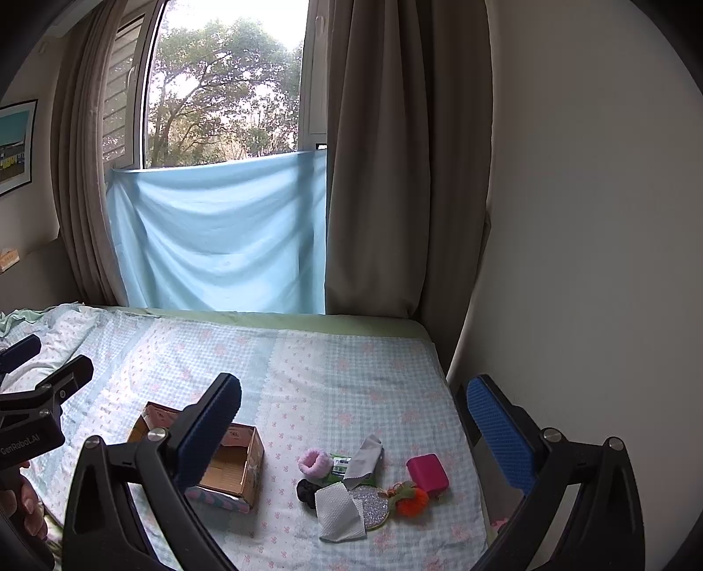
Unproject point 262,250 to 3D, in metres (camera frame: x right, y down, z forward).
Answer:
(-0.409, -0.229, 1.154)

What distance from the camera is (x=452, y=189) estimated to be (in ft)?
2.635

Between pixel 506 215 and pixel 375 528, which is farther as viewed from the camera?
pixel 506 215

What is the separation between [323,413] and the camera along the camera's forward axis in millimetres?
663

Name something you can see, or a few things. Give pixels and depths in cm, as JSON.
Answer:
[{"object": "folded white paper tissue", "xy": [339, 512], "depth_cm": 39.1}, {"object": "dark scrunchie", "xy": [306, 491], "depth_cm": 44.3}, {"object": "fluffy pink hair scrunchie", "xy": [313, 461], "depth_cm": 50.5}, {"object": "grey cloth", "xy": [366, 459], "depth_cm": 51.1}, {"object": "green packet", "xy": [341, 468], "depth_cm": 50.5}, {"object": "glittery silver disc", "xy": [372, 501], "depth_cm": 44.0}]

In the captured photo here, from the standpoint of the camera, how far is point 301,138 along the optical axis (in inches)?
37.14

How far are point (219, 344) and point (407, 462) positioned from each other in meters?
0.715

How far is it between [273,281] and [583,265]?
1191 mm

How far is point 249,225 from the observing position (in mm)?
1095

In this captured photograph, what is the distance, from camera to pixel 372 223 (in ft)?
2.865

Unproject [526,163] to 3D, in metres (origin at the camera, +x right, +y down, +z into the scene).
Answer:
(0.474, -0.377, 0.556)

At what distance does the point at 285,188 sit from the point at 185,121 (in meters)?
0.645

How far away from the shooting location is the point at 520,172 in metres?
0.590

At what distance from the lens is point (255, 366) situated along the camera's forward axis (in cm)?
79.8

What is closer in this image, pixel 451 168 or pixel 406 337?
pixel 451 168

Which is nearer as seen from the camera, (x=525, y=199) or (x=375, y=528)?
(x=375, y=528)

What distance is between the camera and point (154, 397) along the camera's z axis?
624 mm

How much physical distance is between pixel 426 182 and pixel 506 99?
0.421 meters
